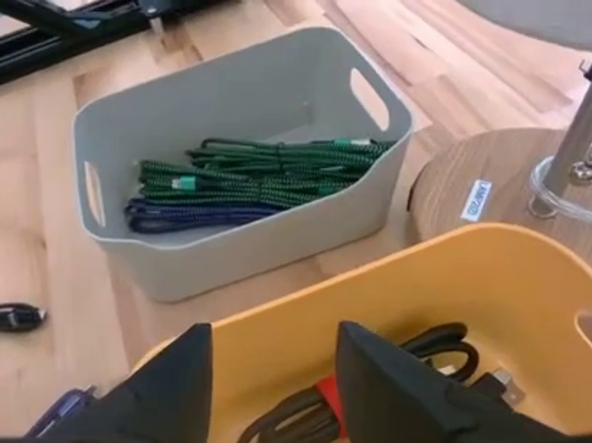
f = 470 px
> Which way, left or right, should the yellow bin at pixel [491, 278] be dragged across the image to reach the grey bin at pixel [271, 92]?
Left
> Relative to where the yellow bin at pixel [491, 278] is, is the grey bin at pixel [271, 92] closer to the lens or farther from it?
Farther
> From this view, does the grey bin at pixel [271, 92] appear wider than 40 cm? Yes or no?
No
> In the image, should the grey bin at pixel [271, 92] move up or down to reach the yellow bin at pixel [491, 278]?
Down
